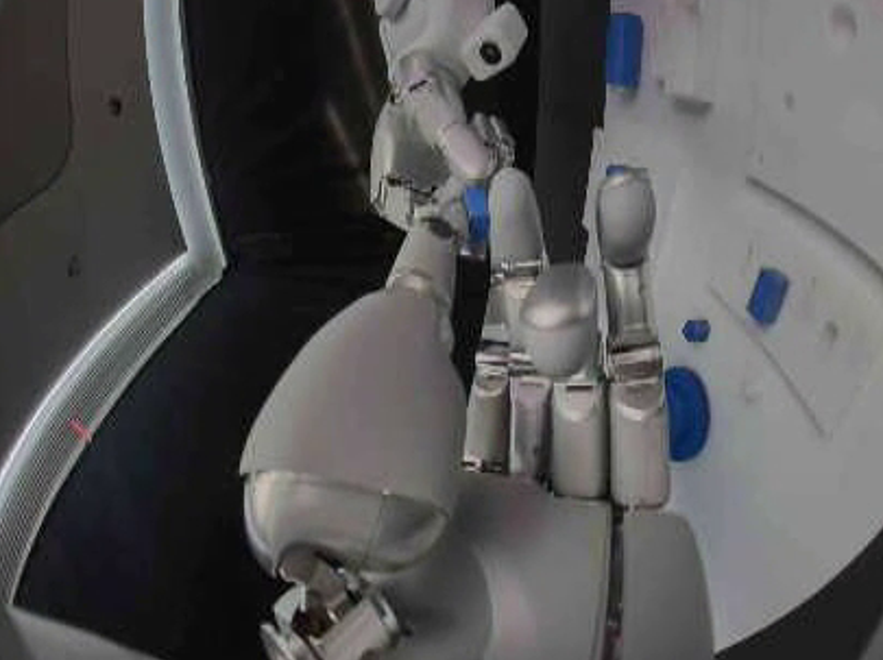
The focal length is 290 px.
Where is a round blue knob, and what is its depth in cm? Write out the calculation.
Location: (685, 412)
Endpoints: (685, 365), (692, 459)
Apparent size = sqrt((692 - 685)^2 + (459 - 365)^2) = 94 px
Real size ≈ 5.8 cm
Depth = focal length * real size / apparent size = 290 * 5.8 / 94 = 17.9 cm
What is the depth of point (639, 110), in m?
0.232
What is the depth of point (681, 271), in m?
0.194
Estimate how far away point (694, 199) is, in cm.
17.3
